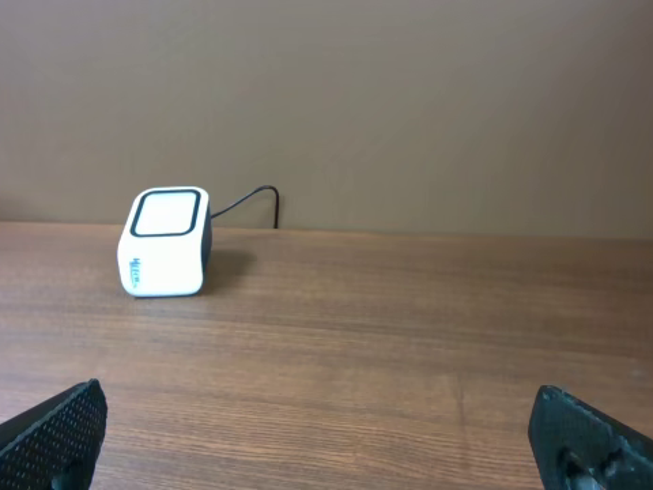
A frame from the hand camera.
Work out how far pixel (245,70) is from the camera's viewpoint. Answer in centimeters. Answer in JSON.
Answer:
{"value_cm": 55.2}
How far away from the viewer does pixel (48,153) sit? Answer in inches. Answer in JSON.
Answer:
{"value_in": 24.9}
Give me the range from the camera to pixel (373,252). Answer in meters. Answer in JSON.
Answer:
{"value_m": 0.573}
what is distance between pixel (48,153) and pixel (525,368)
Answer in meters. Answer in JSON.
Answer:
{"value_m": 0.674}
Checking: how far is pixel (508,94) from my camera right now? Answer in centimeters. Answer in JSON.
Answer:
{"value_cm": 53.3}
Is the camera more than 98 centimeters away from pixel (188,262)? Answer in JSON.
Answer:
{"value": false}
